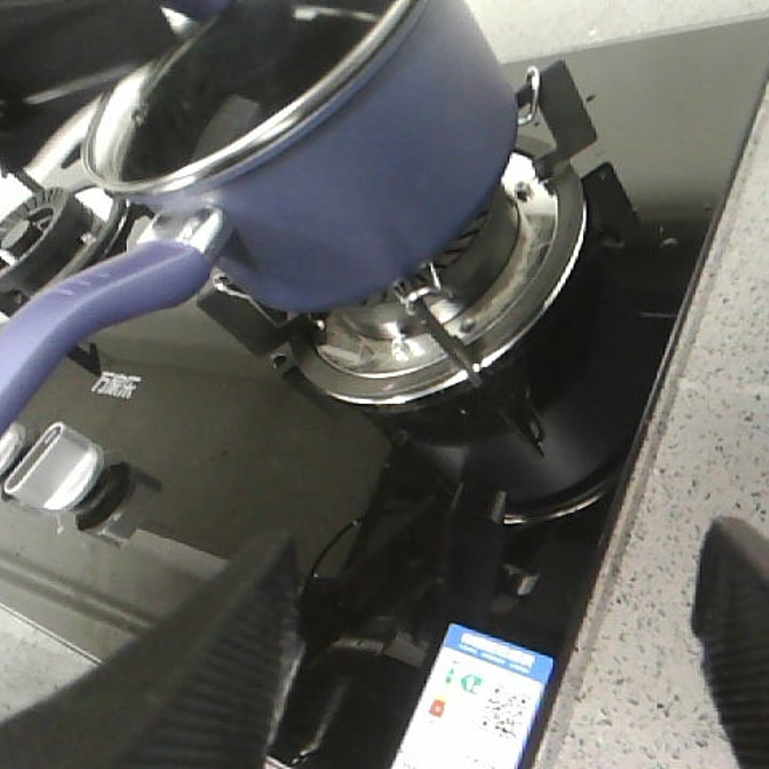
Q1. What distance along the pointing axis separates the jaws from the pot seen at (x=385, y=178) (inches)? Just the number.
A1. 8

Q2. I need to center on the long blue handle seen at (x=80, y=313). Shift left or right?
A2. left

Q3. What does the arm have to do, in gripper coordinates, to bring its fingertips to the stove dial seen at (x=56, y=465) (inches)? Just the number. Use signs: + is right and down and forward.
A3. [-10, 5, 12]

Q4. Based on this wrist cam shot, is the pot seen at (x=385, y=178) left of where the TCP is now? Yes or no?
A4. yes

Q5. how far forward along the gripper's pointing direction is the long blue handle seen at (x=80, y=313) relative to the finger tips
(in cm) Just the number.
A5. 15

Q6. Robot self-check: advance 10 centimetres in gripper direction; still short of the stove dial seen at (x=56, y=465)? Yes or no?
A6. yes

